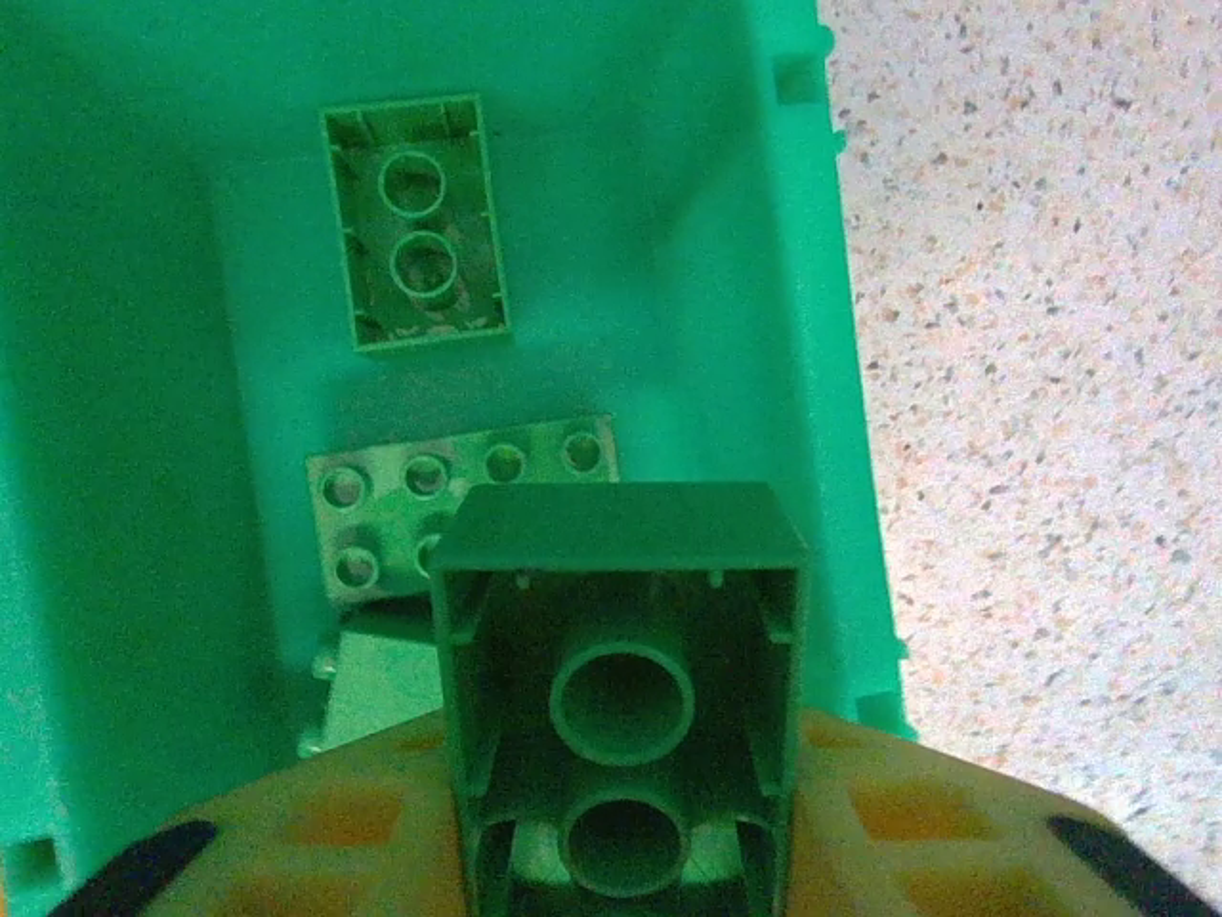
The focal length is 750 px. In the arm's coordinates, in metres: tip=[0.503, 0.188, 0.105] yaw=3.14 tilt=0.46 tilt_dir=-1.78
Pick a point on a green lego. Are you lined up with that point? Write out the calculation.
Green lego: pixel (621, 633)
Where the gripper would land: (624, 743)
Gap right in the image ≈ -0.003 m
Gap up in the image ≈ 0.019 m
Image right, in the arm's axes = (cos(yaw), sin(yaw)) = (cos(3.14), sin(3.14)) = (-1.000, 0.002)
Image up, in the arm's axes = (-sin(yaw), cos(yaw)) = (-0.002, -1.000)
Move = gap right × image right + gap up × image up = -0.003 × (-1.000, 0.002) + 0.019 × (-0.002, -1.000) = (0.003, -0.019) m
New position = tip + move = (0.503, 0.188) + (0.003, -0.019) = (0.506, 0.169) m
Length of the move = √(0.003² + (-0.019)²) = 0.019 m
Lined up (within 0.02 m)? 0.019 < 0.02, so yes
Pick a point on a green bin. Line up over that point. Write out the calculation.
Green bin: pixel (802, 287)
Where the gripper would land: (624, 743)
Gap right in the image ≈ 0.026 m
Gap up in the image ≈ 0.058 m
Image right, in the arm's axes = (cos(yaw), sin(yaw)) = (cos(3.14), sin(3.14)) = (-1.000, 0.002)
Image up, in the arm's axes = (-sin(yaw), cos(yaw)) = (-0.002, -1.000)
Move = gap right × image right + gap up × image up = 0.026 × (-1.000, 0.002) + 0.058 × (-0.002, -1.000) = (-0.026, -0.058) m
New position = tip + move = (0.503, 0.188) + (-0.026, -0.058) = (0.477, 0.130) m
Length of the move = √((-0.026)² + (-0.058)²) = 0.064 m
Lined up already (within 0.02 m)? 0.064 ≥ 0.02, so no
